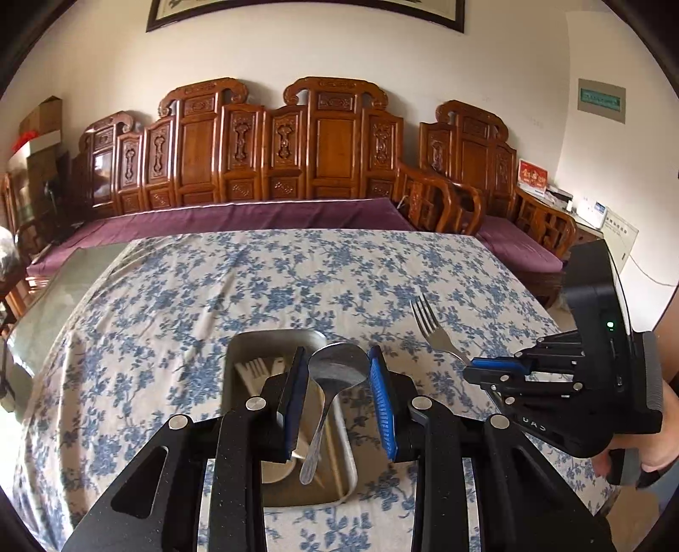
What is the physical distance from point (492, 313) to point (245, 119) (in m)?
1.304

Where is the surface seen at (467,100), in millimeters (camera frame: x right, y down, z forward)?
(747, -1093, 1080)

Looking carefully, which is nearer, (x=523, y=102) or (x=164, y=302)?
(x=164, y=302)

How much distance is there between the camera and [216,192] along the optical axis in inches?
45.48

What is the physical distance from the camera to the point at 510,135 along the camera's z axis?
1.186 m

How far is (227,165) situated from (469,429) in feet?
4.494

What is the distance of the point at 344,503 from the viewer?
0.198m

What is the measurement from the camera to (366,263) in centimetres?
56.2

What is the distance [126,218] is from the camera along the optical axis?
1.029 metres

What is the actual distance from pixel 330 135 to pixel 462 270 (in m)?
0.955

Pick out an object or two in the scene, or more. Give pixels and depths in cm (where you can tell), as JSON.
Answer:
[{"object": "blue floral cloth", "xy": [297, 280], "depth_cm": 49.3}, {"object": "wooden armchair", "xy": [441, 200]}, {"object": "metal spoon", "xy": [335, 370], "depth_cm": 11.9}, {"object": "purple cushion", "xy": [255, 217], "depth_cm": 100.2}, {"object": "metal tray", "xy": [276, 334], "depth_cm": 31.9}]

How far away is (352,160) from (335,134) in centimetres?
15.8

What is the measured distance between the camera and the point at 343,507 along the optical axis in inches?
7.65

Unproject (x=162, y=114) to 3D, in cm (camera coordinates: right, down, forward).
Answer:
(-94.1, -93.5, 91.4)

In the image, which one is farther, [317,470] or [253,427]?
[317,470]

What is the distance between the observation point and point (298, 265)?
0.536 meters

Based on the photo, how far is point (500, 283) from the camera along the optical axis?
549 millimetres

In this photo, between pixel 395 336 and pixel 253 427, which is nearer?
pixel 253 427
